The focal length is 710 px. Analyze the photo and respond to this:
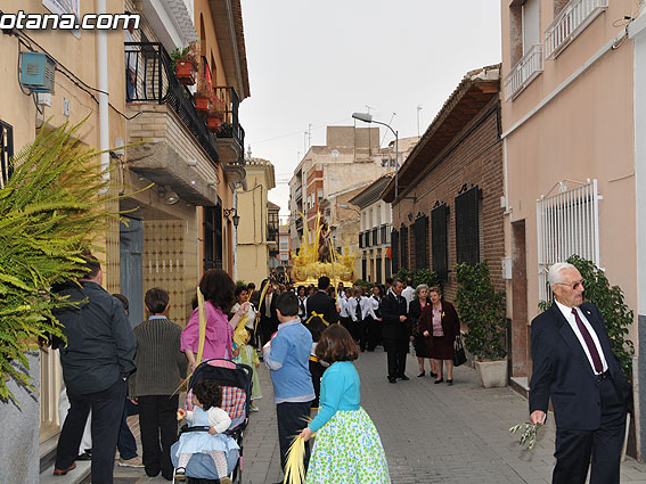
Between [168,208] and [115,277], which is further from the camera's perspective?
[168,208]

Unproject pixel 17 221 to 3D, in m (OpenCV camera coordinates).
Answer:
(-1.41, -0.09, 3.30)

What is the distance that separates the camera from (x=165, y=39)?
13.8 metres

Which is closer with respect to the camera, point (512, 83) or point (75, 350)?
point (75, 350)

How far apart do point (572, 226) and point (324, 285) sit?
4.18 meters

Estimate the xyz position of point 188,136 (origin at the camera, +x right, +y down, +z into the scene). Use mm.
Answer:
(-2261, -1783, 12009)

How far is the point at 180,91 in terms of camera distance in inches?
473

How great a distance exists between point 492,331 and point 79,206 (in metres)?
9.76

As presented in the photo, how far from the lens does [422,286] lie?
13.7 m

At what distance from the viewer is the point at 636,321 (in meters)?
6.91

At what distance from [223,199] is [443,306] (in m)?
11.2

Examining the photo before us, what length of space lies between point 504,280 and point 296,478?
7.94 metres

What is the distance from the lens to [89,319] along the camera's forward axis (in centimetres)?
554

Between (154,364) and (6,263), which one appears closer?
(6,263)

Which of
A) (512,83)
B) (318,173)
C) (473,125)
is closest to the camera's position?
(512,83)

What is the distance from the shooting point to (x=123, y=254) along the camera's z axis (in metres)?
12.1

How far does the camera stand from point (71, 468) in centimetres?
617

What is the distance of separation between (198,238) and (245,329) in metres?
6.72

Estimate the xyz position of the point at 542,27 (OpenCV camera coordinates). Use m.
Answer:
(3.19, -3.10, 10.25)

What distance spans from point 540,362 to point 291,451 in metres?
1.94

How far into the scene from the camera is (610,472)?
4.93 meters

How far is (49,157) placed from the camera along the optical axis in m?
3.47

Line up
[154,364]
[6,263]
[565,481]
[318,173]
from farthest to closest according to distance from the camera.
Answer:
[318,173] → [154,364] → [565,481] → [6,263]
